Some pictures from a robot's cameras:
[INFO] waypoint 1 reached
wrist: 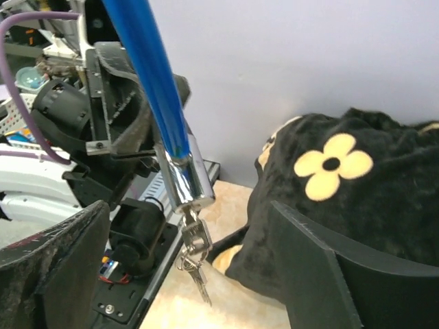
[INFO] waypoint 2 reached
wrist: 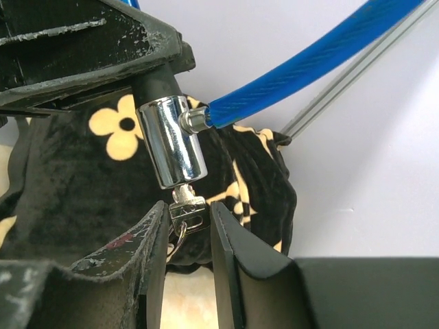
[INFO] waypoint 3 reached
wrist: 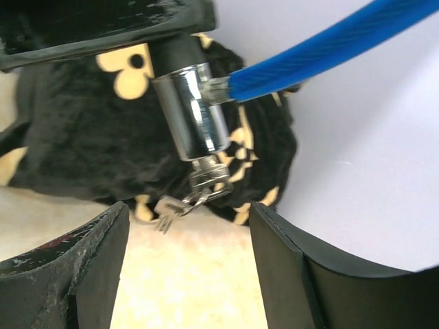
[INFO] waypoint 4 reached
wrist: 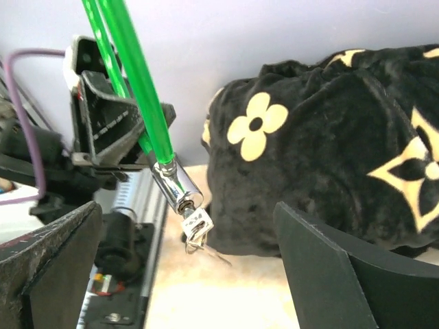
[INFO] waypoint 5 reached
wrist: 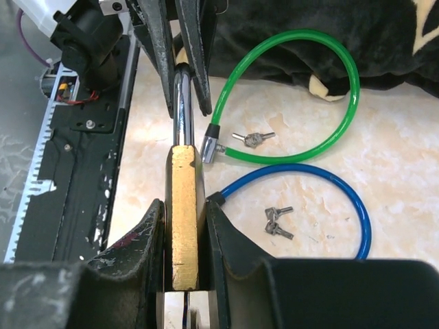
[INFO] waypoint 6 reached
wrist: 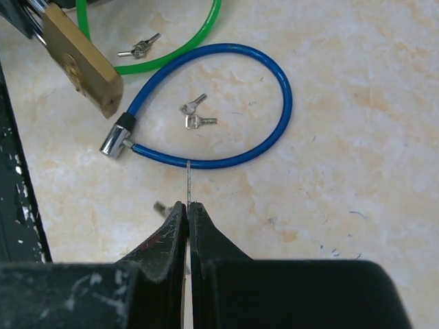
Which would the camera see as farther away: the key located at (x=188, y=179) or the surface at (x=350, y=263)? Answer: The key located at (x=188, y=179)
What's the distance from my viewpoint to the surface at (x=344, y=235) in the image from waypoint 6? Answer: About 35.2 cm
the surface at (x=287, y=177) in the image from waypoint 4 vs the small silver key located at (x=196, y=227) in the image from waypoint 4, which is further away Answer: The surface at (x=287, y=177) in the image from waypoint 4
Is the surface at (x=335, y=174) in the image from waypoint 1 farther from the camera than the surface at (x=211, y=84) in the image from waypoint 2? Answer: No
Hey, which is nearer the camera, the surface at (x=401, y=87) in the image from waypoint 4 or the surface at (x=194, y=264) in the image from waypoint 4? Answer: The surface at (x=401, y=87) in the image from waypoint 4
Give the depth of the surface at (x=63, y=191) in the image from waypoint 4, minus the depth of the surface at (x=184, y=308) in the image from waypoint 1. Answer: -12.0 cm
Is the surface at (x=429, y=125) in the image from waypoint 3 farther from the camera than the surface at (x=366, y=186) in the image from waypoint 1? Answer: Yes
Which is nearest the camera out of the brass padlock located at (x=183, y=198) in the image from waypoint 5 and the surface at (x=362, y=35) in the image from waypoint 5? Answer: The brass padlock located at (x=183, y=198) in the image from waypoint 5
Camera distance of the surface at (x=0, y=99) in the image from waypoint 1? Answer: About 204.5 cm
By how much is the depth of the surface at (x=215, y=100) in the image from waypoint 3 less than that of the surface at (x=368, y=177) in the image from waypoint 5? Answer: 33.6 cm
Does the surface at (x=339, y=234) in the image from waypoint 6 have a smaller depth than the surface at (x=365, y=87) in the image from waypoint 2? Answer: Yes
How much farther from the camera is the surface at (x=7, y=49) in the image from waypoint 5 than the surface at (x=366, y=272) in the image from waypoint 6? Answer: 47.1 cm
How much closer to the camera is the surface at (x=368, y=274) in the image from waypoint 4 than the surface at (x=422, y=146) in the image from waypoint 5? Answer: 41.5 cm
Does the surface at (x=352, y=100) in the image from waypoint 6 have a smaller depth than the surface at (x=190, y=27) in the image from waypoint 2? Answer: Yes
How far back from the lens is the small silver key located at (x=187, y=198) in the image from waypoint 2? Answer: About 13.6 cm
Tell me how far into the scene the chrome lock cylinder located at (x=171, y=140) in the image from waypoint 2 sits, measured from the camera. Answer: About 13.0 cm
